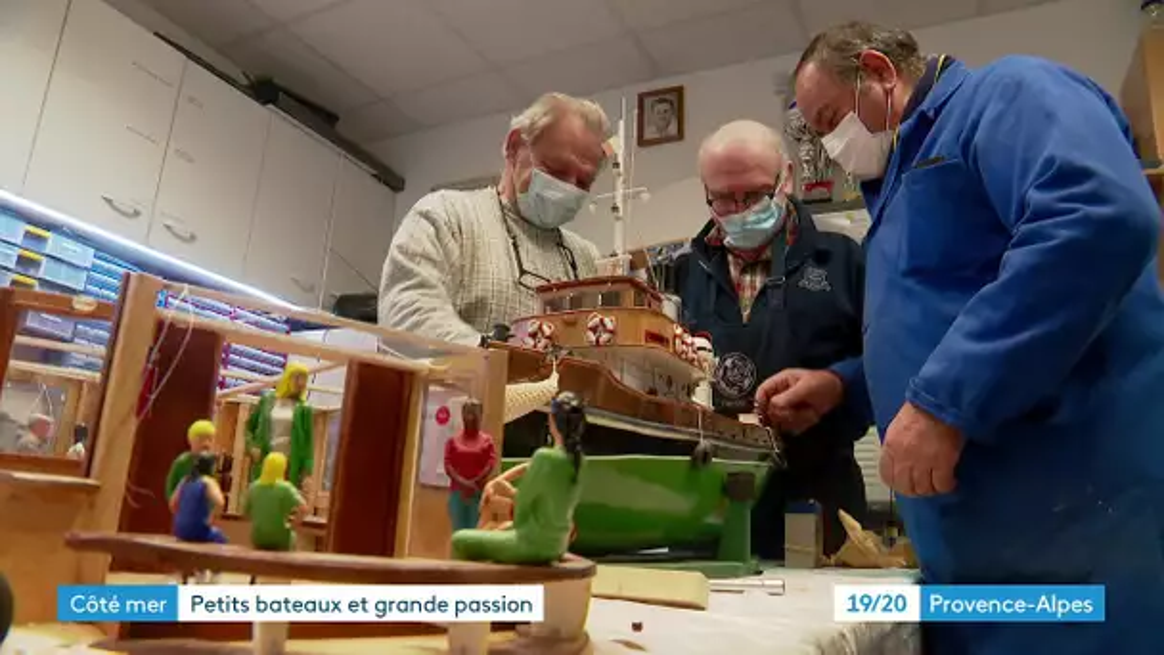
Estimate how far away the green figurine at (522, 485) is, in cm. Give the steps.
Edge pixels: (576, 394), (460, 560)
Real span ≈ 10.5 cm
Apparent span = √((576 - 460)² + (560 - 394)²) = 203 px
Focal length ≈ 800 px
Depth = focal length · real span / apparent span = 800 · 10.5 / 203 = 41.4 cm
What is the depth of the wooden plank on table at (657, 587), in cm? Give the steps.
Edge pixels: (593, 578), (710, 592)
Real span ≈ 10.0 cm
Apparent span = √((710 - 593)² + (592 - 578)²) = 118 px
Depth = focal length · real span / apparent span = 800 · 10.0 / 118 = 67.8 cm
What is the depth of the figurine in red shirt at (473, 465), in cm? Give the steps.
Edge pixels: (465, 402), (478, 526)
Real span ≈ 7.9 cm
Apparent span = √((478 - 465)² + (526 - 402)²) = 125 px
Depth = focal length · real span / apparent span = 800 · 7.9 / 125 = 50.6 cm
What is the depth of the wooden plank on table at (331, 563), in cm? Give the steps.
Edge pixels: (74, 549), (591, 576)
Real span ≈ 23.6 cm
Apparent span = √((591 - 74)² + (576 - 549)²) = 518 px
Depth = focal length · real span / apparent span = 800 · 23.6 / 518 = 36.4 cm
